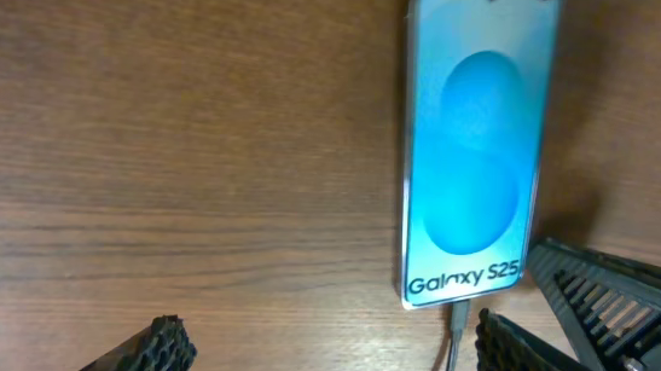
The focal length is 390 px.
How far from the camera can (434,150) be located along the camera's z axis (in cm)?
17.4

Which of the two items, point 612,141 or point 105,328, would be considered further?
point 612,141

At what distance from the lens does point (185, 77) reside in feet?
0.487

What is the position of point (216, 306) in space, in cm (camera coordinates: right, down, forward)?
(-5.1, 5.4, 17.5)

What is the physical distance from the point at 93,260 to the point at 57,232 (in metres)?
0.017

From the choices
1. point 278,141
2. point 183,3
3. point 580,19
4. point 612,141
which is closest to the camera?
point 183,3

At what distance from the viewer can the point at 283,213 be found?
172 mm

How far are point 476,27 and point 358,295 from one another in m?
0.133

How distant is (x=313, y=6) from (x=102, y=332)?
0.160m

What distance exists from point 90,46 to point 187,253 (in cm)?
8.5

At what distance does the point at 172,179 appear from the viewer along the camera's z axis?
0.513 ft

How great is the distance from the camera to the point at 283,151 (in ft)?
0.542

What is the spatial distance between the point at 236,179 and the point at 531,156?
139 millimetres

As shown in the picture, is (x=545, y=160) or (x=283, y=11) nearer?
(x=283, y=11)

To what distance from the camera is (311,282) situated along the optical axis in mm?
185

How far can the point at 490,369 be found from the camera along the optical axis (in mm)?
91

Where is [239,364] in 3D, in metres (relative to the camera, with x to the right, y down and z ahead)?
(-0.044, 0.086, 0.186)

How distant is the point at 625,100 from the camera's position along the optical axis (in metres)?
0.207

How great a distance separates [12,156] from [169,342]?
10.5 cm

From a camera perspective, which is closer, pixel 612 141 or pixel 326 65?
pixel 326 65

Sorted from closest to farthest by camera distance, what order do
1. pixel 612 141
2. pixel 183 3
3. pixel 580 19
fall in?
pixel 183 3 → pixel 580 19 → pixel 612 141

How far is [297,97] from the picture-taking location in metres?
0.161

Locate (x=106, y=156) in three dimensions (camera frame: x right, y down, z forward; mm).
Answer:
(-84, -11, 148)
